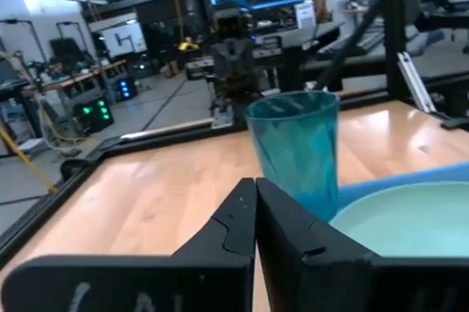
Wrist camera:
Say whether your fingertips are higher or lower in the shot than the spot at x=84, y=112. lower
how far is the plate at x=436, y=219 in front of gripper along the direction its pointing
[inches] 7.2 in
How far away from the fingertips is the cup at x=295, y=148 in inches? 7.1 in
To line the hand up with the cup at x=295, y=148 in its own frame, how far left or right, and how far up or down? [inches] right: 2.0 in, then down: 1.8 in
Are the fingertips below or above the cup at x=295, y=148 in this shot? below
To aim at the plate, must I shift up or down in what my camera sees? down
